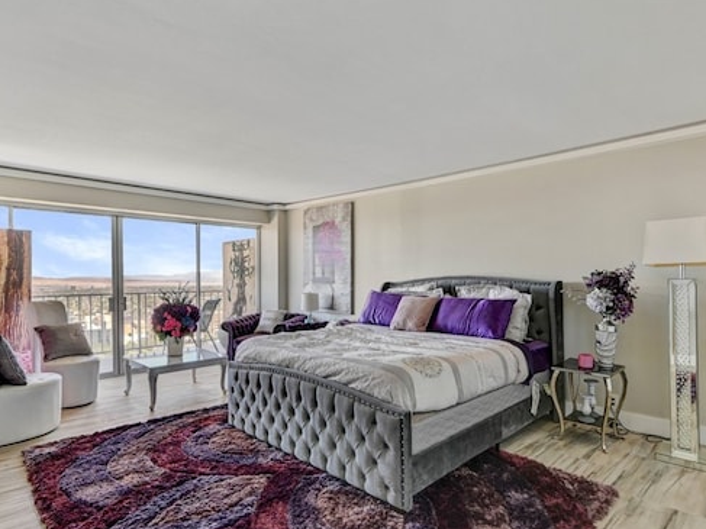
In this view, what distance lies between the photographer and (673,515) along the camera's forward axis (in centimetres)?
229

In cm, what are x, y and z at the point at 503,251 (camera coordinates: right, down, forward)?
(161, -14, 451)

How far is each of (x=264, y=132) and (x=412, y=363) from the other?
217 cm

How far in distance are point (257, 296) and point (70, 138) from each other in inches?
167

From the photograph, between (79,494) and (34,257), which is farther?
(34,257)

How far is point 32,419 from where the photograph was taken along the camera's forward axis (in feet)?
12.0

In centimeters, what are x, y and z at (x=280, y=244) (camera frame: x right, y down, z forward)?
(-120, -33, 724)

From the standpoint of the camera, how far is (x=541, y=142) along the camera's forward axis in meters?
3.75

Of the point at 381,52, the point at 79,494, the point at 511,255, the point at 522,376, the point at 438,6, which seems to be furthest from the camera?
the point at 511,255

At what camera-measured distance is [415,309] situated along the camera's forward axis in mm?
4309

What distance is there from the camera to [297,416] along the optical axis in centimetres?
299

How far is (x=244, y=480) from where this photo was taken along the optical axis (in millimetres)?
2800

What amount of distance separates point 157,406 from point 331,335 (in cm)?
203

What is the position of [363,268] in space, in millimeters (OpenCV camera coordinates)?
(153, 67, 6097)

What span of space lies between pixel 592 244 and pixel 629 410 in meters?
1.50

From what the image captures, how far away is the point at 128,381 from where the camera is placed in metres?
4.90

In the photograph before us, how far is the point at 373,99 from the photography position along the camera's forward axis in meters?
2.85

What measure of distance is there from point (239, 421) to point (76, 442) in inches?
49.7

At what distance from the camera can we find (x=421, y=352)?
10.1 feet

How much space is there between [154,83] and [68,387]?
3451 mm

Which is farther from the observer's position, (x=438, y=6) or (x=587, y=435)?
(x=587, y=435)

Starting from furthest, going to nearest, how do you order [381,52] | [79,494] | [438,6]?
[79,494] → [381,52] → [438,6]

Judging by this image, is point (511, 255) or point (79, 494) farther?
point (511, 255)
